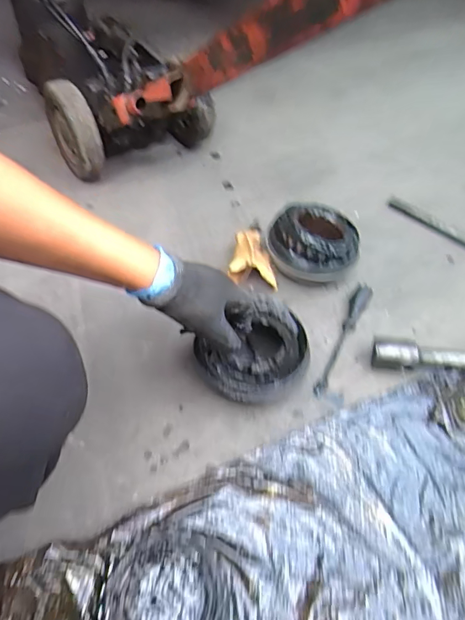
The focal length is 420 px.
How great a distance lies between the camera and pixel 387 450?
58.1cm

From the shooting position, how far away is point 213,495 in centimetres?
52.4

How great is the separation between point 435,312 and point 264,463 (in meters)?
0.404

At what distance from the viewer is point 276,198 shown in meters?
0.925

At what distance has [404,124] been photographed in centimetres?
109.7

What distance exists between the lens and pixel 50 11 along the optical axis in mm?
799

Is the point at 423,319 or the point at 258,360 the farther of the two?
the point at 423,319

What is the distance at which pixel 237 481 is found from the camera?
53.5 cm

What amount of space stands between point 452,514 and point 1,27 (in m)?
1.654

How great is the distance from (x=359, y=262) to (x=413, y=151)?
0.448 meters

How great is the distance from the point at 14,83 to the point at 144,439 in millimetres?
1004

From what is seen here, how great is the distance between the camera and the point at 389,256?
31.40 inches

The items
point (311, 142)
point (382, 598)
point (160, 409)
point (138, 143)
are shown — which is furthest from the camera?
point (311, 142)

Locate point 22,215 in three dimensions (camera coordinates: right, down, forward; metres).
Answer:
(-0.166, -0.074, 0.329)

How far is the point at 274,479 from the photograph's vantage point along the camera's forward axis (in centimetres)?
54.1

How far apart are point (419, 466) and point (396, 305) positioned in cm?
27.7

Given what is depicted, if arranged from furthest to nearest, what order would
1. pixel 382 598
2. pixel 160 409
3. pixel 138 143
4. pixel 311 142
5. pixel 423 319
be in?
pixel 311 142 > pixel 138 143 > pixel 423 319 > pixel 160 409 > pixel 382 598

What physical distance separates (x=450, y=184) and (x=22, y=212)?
37.71 inches

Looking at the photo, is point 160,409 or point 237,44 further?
point 160,409

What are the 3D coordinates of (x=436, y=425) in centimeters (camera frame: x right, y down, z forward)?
(29.6, 16.8, 60.4)

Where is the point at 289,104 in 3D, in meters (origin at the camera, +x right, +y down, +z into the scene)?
(0.140, -0.503, 1.020)

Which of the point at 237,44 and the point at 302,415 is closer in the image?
the point at 237,44

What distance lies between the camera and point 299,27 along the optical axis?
0.412m
